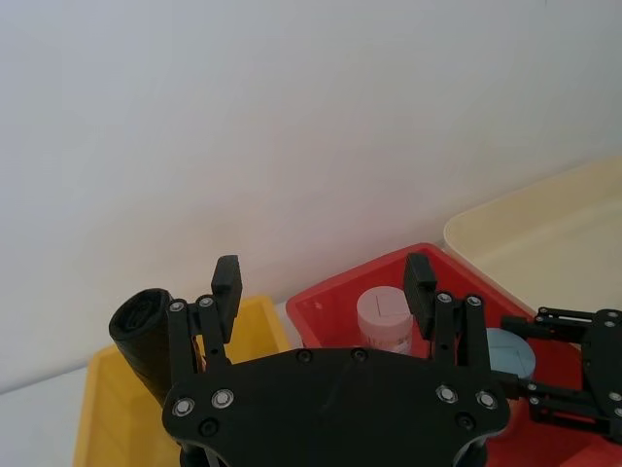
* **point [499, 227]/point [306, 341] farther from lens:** point [499, 227]
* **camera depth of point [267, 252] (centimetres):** 43.9
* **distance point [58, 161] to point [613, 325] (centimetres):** 44.5
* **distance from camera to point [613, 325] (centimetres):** 24.1
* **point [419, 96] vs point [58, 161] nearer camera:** point [58, 161]
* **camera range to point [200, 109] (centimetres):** 34.4
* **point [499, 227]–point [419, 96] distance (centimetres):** 20.5
